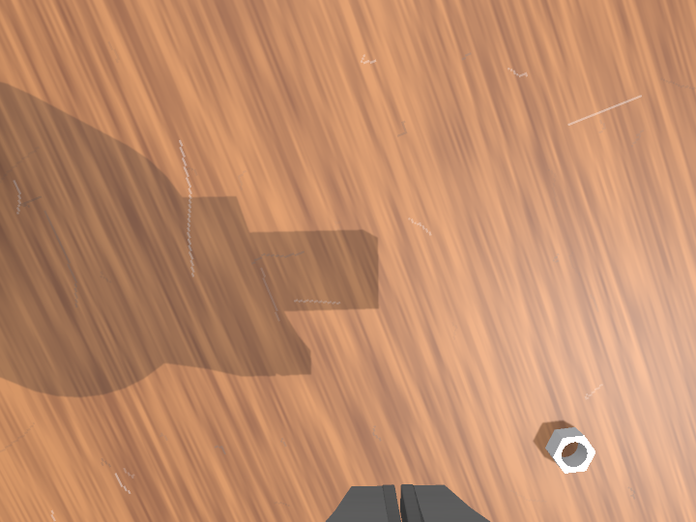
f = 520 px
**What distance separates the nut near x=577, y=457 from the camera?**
13.6 centimetres

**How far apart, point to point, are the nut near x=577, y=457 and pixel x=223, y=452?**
9.2 centimetres

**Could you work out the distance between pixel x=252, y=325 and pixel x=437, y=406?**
5.2 centimetres

